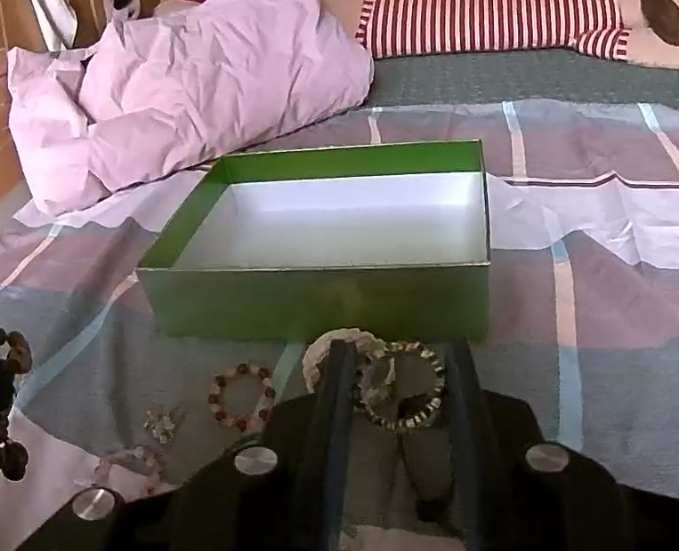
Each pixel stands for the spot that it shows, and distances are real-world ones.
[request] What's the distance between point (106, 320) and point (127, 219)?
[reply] Close to 17.1 cm.
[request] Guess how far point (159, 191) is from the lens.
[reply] Looks like 67.5 cm.
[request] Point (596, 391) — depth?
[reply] The depth is 33.4 cm.
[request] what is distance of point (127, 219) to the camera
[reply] Depth: 61.4 cm.
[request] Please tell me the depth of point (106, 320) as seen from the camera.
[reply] The depth is 48.4 cm.
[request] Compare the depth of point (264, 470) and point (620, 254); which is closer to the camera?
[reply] The closer one is point (264, 470).
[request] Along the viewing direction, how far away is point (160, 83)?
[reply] Point (160, 83) sits about 69.8 cm away.
